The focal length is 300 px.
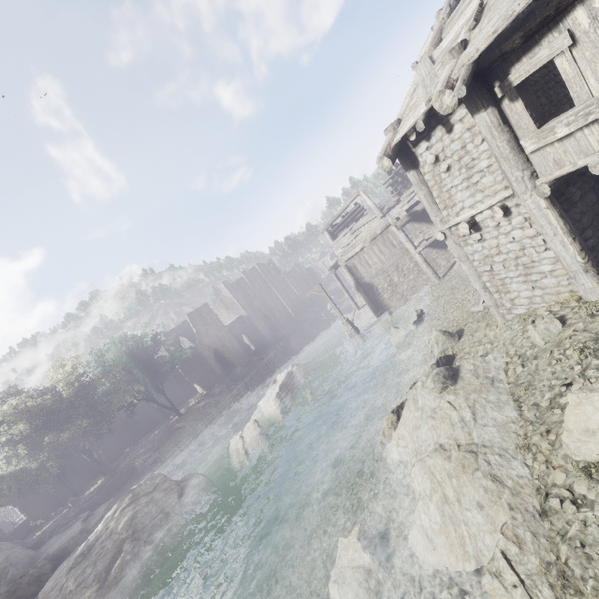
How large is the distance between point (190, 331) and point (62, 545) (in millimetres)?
29316

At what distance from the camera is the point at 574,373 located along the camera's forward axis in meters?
5.71

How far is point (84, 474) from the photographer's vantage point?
35.8 meters

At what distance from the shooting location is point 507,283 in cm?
859

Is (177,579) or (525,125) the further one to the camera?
(177,579)

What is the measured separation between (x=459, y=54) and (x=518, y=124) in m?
1.94

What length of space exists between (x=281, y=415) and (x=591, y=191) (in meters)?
19.5

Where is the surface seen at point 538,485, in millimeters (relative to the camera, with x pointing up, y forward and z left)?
(-3085, 4973, -3970)

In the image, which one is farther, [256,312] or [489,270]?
[256,312]

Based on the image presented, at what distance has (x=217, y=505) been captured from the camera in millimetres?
14742

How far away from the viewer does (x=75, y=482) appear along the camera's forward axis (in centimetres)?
3488

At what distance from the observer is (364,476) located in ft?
31.5

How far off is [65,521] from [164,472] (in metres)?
7.04

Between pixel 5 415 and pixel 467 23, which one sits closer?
pixel 467 23

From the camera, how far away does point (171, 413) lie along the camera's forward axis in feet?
142

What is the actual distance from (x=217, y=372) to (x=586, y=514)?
38.5 metres

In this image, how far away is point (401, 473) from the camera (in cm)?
832

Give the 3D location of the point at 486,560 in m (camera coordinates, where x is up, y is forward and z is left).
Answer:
(-4.26, 4.90, -3.05)

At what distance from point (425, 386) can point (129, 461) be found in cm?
3164

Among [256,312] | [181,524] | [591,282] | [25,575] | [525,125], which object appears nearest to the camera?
[525,125]

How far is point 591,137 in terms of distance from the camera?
18.1 feet

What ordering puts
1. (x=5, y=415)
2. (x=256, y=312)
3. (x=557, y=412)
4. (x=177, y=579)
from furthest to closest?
(x=256, y=312) → (x=5, y=415) → (x=177, y=579) → (x=557, y=412)

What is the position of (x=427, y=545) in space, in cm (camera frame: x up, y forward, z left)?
(-485, 591, -252)
